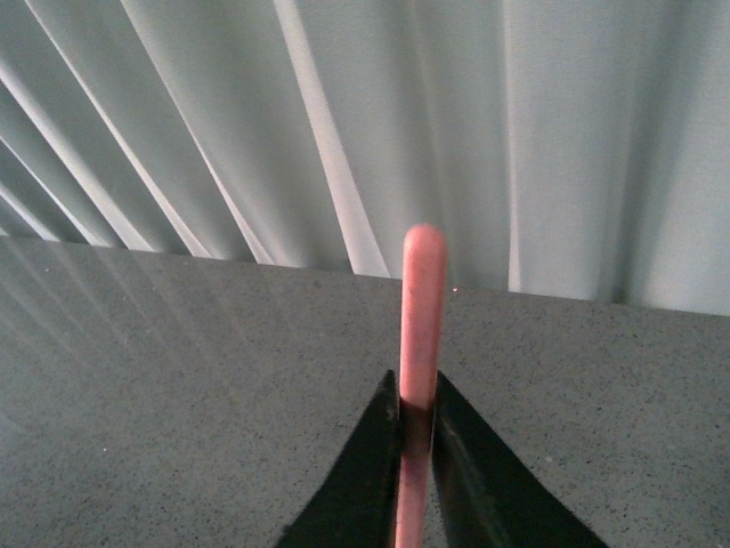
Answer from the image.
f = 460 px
> depth from camera for the chopstick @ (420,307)
Answer in centimetres. Roughly is fine.
~8 cm.
